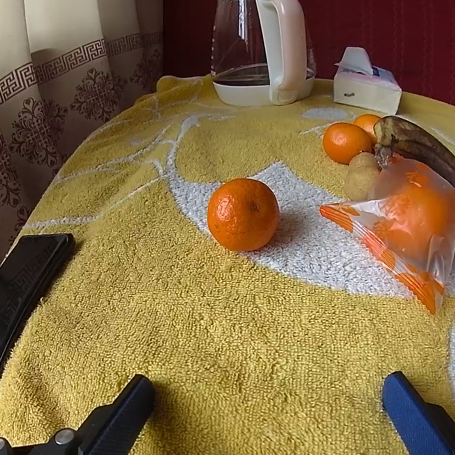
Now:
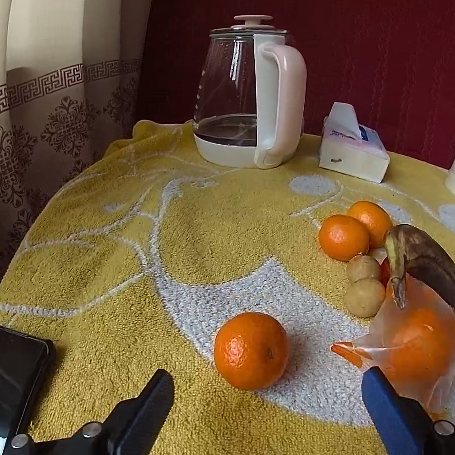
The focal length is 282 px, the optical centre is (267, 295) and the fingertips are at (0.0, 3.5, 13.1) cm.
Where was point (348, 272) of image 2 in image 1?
[349, 167]
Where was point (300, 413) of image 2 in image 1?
[290, 276]
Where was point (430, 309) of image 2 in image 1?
[420, 175]
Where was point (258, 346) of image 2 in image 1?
[244, 201]
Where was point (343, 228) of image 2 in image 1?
[344, 132]
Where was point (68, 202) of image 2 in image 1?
[97, 143]
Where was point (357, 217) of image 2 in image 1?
[360, 126]
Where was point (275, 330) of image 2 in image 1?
[262, 191]
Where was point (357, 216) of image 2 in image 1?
[361, 125]
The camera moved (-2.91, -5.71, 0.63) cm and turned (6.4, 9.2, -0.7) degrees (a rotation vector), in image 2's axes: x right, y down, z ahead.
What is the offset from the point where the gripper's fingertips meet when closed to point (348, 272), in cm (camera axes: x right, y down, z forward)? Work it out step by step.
Match in image 1: (349, 167)
Lens distortion: too large to triangulate
Depth: about 20.3 cm
Right of the camera: about 6.0 cm
Down from the camera: about -1.7 cm
Offset = (right, down, depth) - fingertips = (6.0, -1.7, 20.3) - (0.0, 3.5, 13.1) = (6.0, -5.2, 7.2) cm
Between the fingers? no
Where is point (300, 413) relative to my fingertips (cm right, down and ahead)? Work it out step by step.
Match in image 1: (290, 276)
Lens distortion: too large to triangulate
Depth: about 14.1 cm
Right of the camera: about 1.8 cm
Down from the camera: about 6.3 cm
Offset = (right, down, depth) - fingertips = (1.8, 6.3, 14.1) - (0.0, 3.5, 13.1) = (1.8, 2.8, 1.0) cm
Between the fingers? no
